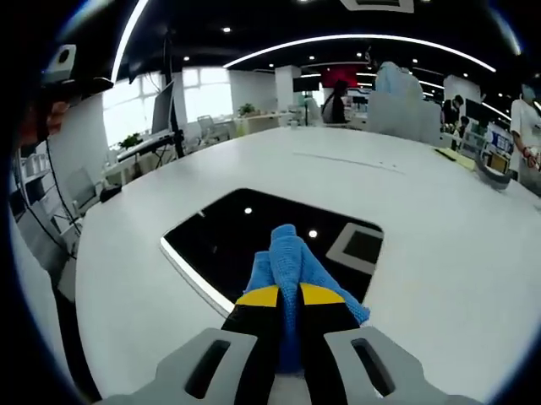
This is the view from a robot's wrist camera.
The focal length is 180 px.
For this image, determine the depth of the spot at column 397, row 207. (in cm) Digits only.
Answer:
21.4
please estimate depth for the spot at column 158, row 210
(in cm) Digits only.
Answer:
26.5
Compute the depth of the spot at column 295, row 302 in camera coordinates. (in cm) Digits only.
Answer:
9.4
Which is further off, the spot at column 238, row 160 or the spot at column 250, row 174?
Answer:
spot at column 238, row 160
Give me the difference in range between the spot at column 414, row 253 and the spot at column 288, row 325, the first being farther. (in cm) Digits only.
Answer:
6.0
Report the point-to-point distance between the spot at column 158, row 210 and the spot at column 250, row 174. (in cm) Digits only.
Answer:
19.8
